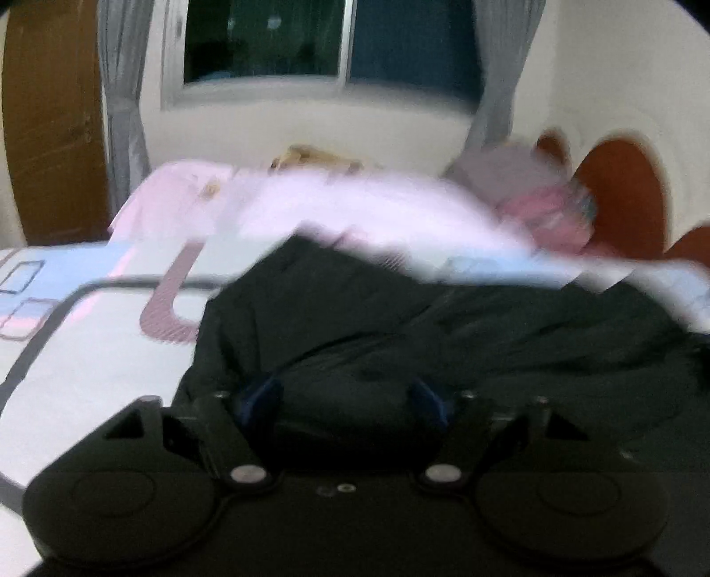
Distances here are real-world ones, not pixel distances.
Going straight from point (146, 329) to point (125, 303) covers 0.05 m.
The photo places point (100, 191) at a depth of 1.28 m.
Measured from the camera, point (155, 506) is 0.04 m away.
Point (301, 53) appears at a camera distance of 1.22 m.
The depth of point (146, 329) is 0.24 m.
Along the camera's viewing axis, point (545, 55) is 1.22 m out.
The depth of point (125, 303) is 0.26 m.
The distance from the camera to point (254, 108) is 1.30 m.
